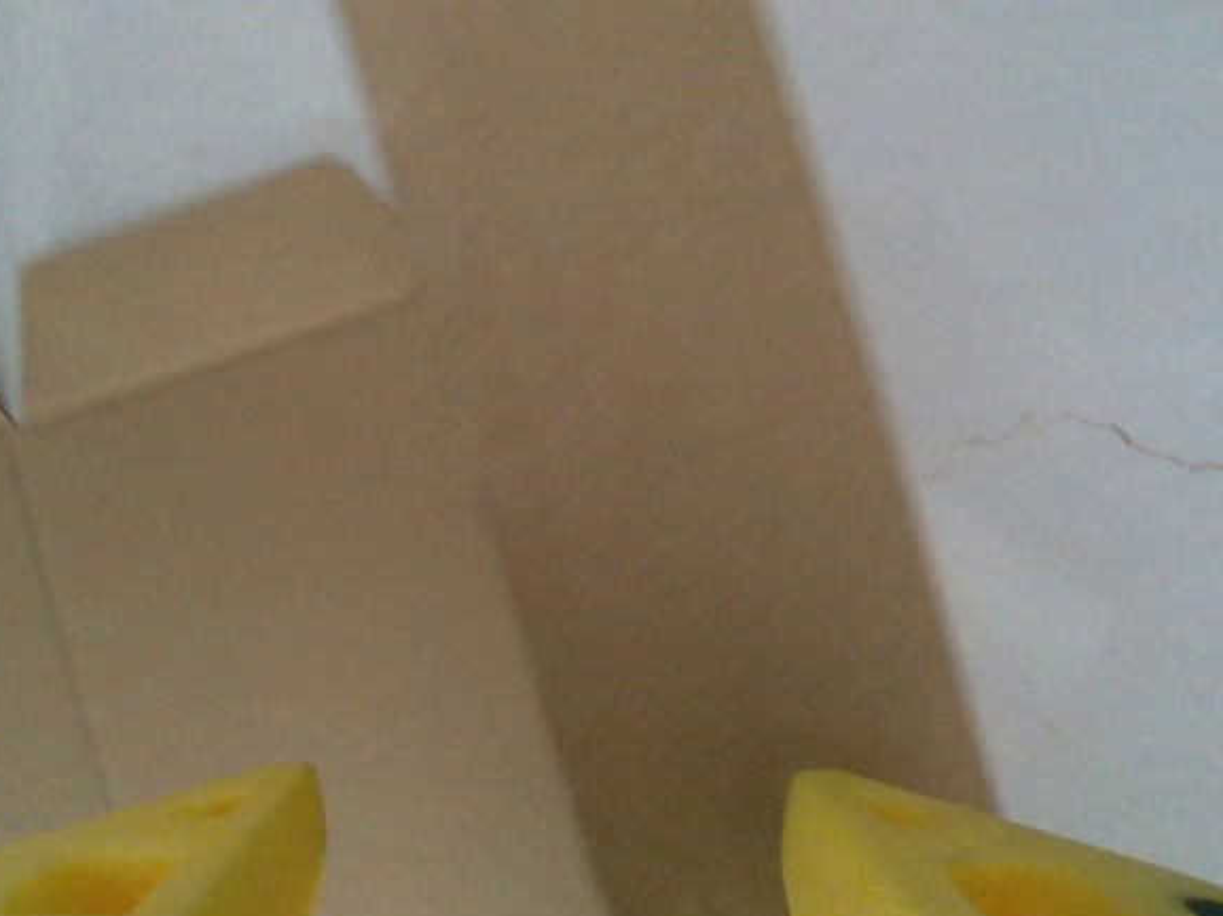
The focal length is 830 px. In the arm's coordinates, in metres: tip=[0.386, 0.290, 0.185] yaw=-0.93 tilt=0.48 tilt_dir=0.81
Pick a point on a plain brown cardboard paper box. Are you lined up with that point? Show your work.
Plain brown cardboard paper box: pixel (618, 360)
Spot straight below the gripper: (559, 778)
Offset right in the image ≈ 0.007 m
Offset up in the image ≈ 0.051 m
Image right, in the arm's axes = (cos(yaw), sin(yaw)) = (cos(-0.93), sin(-0.93)) = (0.598, -0.802)
Image up, in the arm's axes = (-sin(yaw), cos(yaw)) = (0.802, 0.598)
Move = offset right * image right + offset up * image up = 0.007 * (0.598, -0.802) + 0.051 * (0.802, 0.598) = (0.045, 0.025) m
Goal = tip + move = (0.386, 0.290) + (0.045, 0.025) = (0.431, 0.315) m
Length of the move = sqrt(0.045^2 + 0.025^2) = 0.051 m
Lined up (within 0.02 m)? 0.051 >= 0.02, so no
